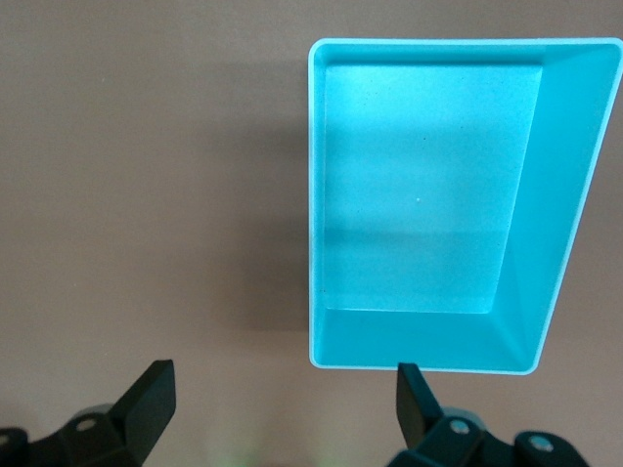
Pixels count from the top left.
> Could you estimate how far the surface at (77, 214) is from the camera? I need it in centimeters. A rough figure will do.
~46 cm
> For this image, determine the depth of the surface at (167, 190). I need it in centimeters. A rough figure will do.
~44 cm
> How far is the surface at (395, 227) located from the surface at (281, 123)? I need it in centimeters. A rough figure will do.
~18 cm
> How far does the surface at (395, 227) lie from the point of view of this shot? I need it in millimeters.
~446 mm
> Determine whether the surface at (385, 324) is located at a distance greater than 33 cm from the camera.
yes
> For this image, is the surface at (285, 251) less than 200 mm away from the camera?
no
